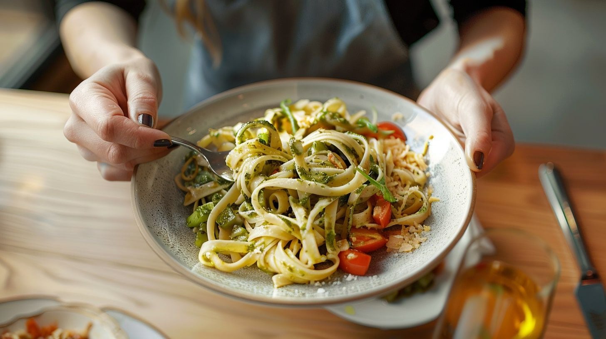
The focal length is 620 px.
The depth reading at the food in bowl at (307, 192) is 46.0 cm.
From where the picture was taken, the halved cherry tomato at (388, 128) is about 54.1 cm away.
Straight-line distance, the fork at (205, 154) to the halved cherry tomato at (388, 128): 16.0 cm.
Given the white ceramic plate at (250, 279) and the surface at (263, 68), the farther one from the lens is the surface at (263, 68).
